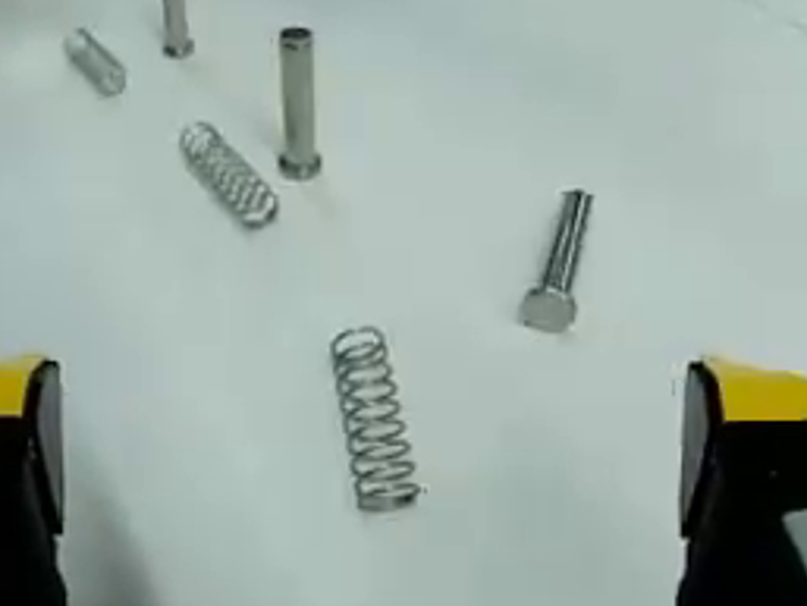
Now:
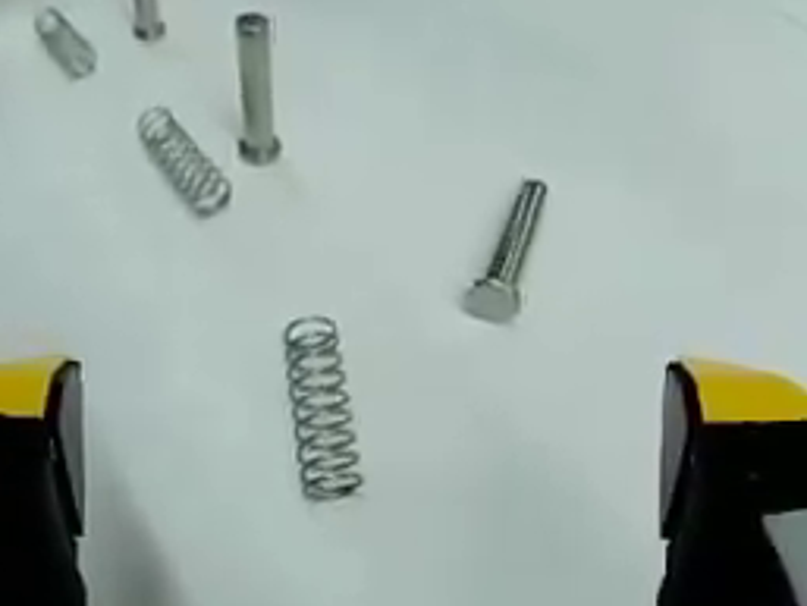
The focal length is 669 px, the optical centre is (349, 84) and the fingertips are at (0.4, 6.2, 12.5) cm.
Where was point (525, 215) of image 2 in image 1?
[572, 225]
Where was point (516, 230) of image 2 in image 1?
[565, 240]
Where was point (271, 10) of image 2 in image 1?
[311, 25]
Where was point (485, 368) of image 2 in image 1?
[537, 378]
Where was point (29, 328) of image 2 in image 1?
[51, 341]
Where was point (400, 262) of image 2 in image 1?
[448, 274]
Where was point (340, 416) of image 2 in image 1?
[393, 426]
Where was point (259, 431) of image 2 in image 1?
[308, 444]
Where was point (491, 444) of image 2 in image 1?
[540, 454]
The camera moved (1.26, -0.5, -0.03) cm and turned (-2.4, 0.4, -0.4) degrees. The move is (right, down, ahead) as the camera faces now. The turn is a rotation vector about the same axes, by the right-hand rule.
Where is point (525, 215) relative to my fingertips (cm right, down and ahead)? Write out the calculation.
In image 1: (572, 225)
Lens distortion: too large to triangulate
Depth ≈ 22.2 cm
Right of the camera ≈ 6.0 cm
Down from the camera ≈ 4.5 cm
Offset = (right, down, depth) − fingertips = (6.0, 4.5, 22.2) − (0.4, 6.2, 12.5) = (5.6, -1.7, 9.7) cm
If I closed now, would that point be between the fingertips? no
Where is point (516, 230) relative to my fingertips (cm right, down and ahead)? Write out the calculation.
In image 1: (565, 240)
Lens distortion: too large to triangulate
Depth ≈ 21.5 cm
Right of the camera ≈ 5.6 cm
Down from the camera ≈ 4.9 cm
Offset = (right, down, depth) − fingertips = (5.6, 4.9, 21.5) − (0.4, 6.2, 12.5) = (5.2, -1.3, 9.0) cm
If I closed now, would that point be between the fingertips? no
